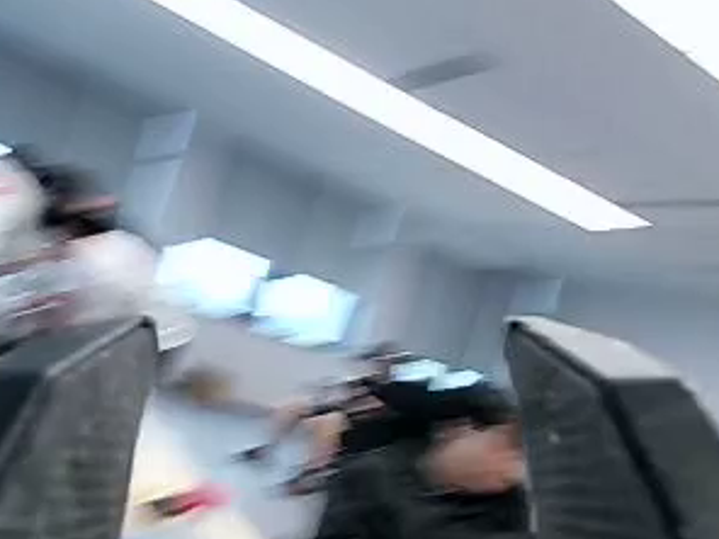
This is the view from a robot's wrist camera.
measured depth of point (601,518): 7.1 centimeters.
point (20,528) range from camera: 6.1 centimeters.
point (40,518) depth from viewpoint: 6.5 centimeters.
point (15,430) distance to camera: 6.3 centimeters.
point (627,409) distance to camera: 6.8 centimeters.
